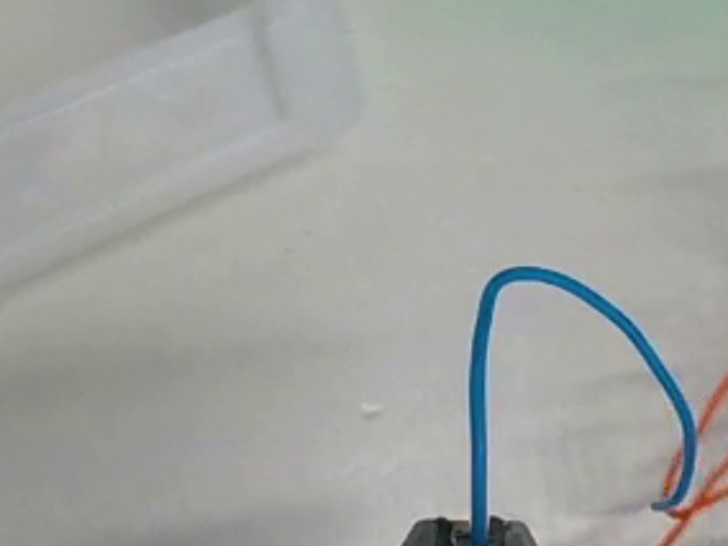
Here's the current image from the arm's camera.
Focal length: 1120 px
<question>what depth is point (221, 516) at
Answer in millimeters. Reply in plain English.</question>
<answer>The z-distance from the camera to point (221, 516) is 221 mm.</answer>
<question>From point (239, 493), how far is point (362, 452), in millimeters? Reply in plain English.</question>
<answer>Measured in 3D, the distance from point (239, 493) to point (362, 452) is 26 mm.</answer>
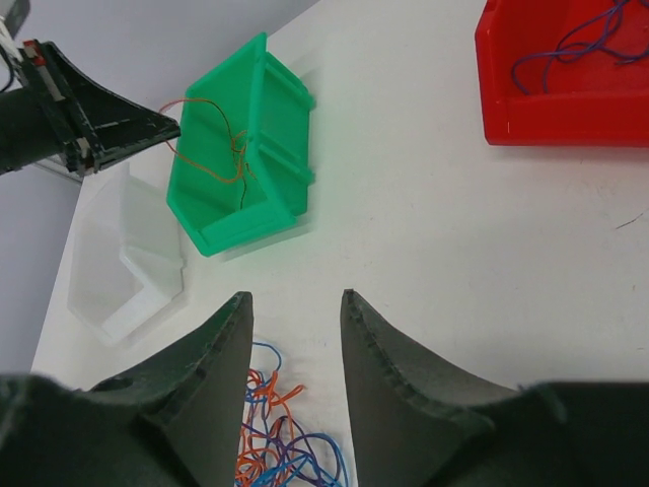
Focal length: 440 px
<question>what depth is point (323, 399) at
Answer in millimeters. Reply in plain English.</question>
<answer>The z-distance from the camera to point (323, 399) is 322 mm.</answer>
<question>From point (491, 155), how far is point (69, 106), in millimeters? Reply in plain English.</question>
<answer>Measured in 3D, the distance from point (491, 155) to point (69, 106) is 323 mm.</answer>
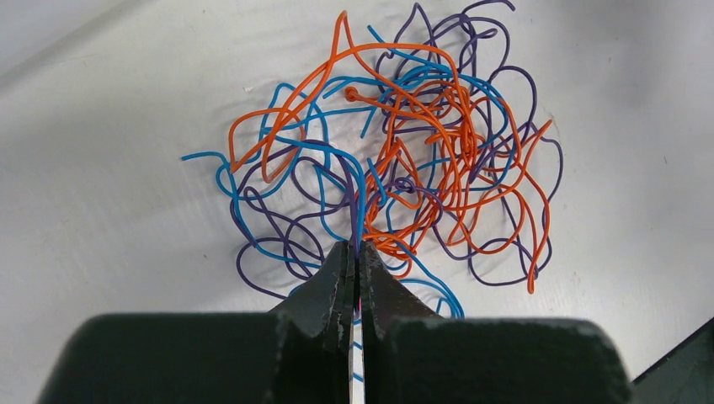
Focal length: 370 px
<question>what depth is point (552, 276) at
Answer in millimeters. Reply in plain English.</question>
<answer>The z-distance from the camera to point (552, 276) is 261 mm.</answer>
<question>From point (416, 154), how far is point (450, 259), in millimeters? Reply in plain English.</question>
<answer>Measured in 3D, the distance from point (416, 154) to point (450, 259) is 70 mm.</answer>
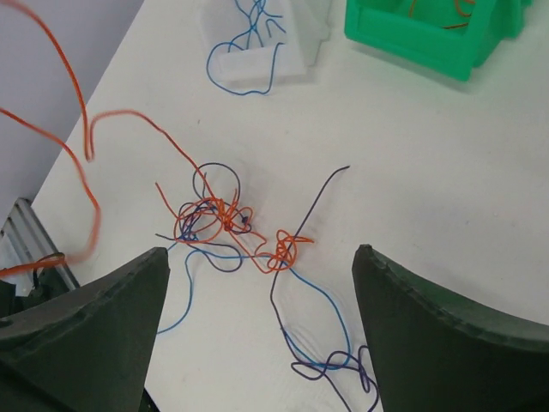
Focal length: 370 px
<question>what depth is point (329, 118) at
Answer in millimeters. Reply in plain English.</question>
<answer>The z-distance from the camera to point (329, 118) is 353 mm.</answer>
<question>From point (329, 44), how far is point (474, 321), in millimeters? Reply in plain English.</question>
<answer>Measured in 3D, the distance from point (329, 44) to point (474, 321) is 356 mm.</answer>
